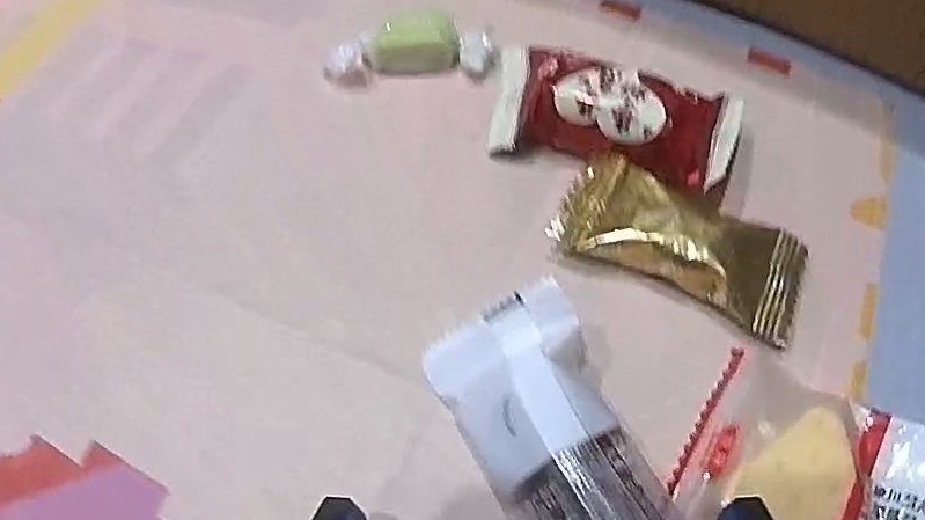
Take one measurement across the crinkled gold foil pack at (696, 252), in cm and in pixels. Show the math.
True size ≈ 6.0 cm
Opposite edges: (565, 195), (799, 297)
Size in pixels = sqrt((799 - 565)^2 + (297 - 195)^2) = 255 px
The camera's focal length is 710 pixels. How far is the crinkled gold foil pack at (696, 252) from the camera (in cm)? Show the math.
Depth = focal length * true size / size in pixels = 710 * 6.0 / 255 = 16.7 cm
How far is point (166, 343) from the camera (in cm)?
14.9
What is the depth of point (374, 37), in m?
0.186
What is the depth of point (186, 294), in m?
0.155
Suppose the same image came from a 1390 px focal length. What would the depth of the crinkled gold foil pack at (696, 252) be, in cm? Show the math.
Depth = focal length * true size / size in pixels = 1390 * 6.0 / 255 = 32.7 cm
